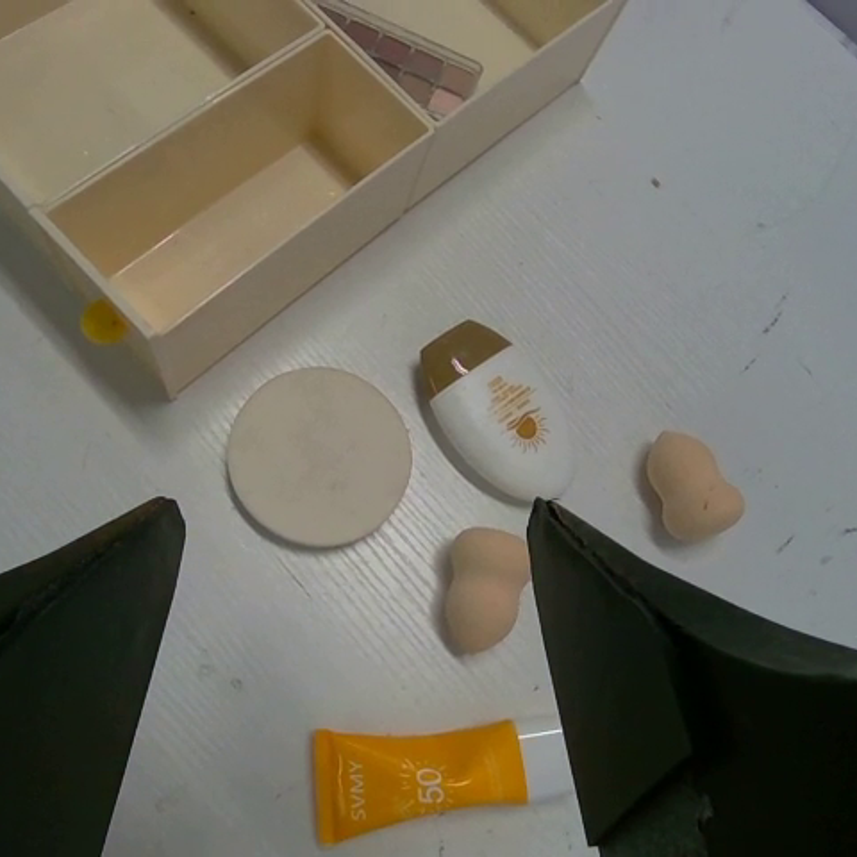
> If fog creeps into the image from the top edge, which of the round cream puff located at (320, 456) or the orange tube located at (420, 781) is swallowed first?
the round cream puff
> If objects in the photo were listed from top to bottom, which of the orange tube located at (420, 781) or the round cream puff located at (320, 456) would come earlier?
the round cream puff
